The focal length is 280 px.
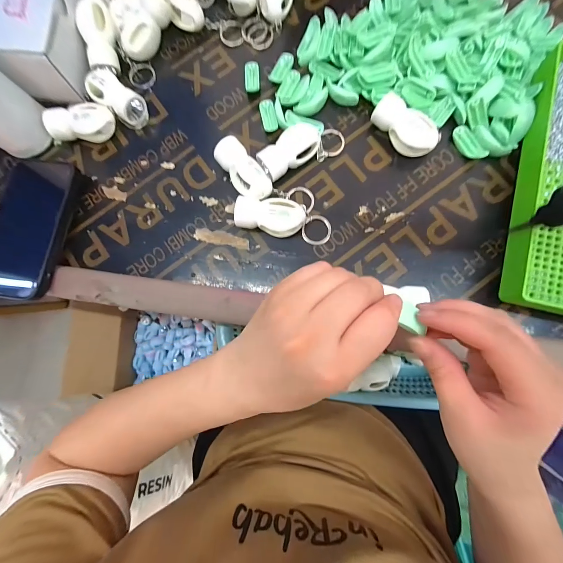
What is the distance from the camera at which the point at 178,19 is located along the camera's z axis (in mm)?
319

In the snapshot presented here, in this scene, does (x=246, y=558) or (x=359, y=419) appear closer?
(x=246, y=558)

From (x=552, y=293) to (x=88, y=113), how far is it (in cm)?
47.8

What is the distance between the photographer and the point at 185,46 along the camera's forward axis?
0.33 m

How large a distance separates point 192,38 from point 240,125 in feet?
0.41

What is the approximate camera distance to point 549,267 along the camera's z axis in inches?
10.09

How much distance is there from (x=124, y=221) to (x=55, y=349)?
3.529 ft

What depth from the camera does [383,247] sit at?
0.28 metres

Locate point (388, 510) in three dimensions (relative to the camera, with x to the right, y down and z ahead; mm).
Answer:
(102, 220, 271)

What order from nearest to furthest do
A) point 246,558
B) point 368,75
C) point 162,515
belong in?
point 246,558
point 162,515
point 368,75

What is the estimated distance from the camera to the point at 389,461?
0.30m

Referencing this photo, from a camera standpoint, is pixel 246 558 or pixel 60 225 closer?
pixel 246 558

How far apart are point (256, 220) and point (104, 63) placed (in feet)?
0.83

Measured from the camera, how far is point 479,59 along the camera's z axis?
11.07 inches

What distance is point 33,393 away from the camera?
1013mm

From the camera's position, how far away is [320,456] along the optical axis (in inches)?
11.87

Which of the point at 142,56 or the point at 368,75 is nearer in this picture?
the point at 368,75

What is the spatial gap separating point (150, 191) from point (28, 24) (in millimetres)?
182

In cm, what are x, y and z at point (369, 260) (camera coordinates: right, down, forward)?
(8.8, -2.1, 28.2)

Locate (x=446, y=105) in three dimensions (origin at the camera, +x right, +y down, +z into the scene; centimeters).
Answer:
(16.7, -17.8, 28.7)

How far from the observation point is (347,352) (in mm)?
139

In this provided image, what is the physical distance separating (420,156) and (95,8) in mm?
371

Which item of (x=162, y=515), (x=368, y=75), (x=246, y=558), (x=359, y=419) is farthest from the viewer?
(x=359, y=419)
